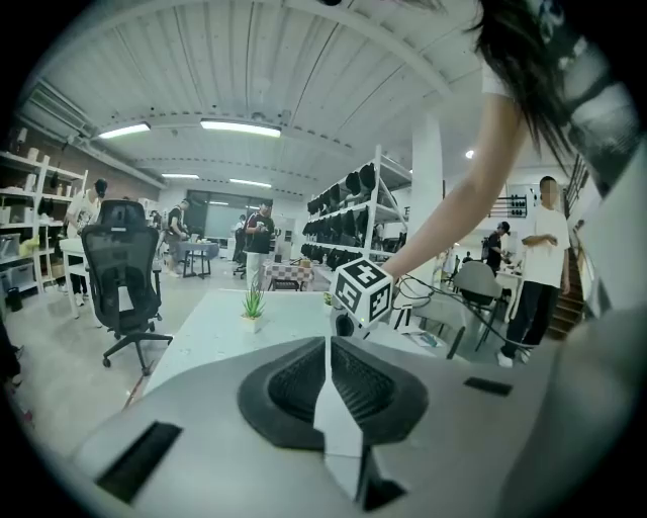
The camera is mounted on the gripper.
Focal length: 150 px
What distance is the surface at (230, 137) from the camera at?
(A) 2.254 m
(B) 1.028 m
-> (A)
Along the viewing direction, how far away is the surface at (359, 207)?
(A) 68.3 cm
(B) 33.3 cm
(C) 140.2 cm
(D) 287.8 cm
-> (C)
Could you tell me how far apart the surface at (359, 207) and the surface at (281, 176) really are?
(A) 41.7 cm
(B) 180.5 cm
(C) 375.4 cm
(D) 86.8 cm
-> (C)
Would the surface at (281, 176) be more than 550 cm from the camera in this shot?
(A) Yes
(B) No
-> (B)
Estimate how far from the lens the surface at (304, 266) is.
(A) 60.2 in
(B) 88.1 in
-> (B)
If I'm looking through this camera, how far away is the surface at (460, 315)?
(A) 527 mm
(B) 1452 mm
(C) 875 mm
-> (C)
